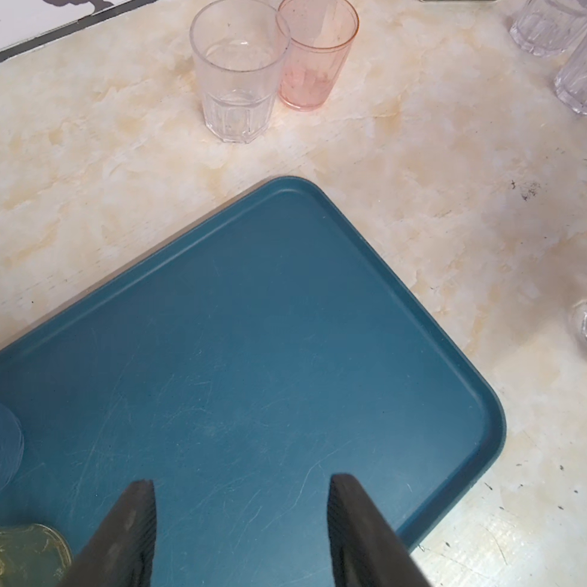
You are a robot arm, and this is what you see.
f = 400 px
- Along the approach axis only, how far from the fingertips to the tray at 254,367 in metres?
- Approximately 0.187 meters
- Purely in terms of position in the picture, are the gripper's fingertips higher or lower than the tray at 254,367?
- Lower
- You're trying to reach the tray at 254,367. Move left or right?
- Right
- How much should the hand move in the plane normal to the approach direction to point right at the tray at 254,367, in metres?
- Right 0.015 meters and down 0.114 meters
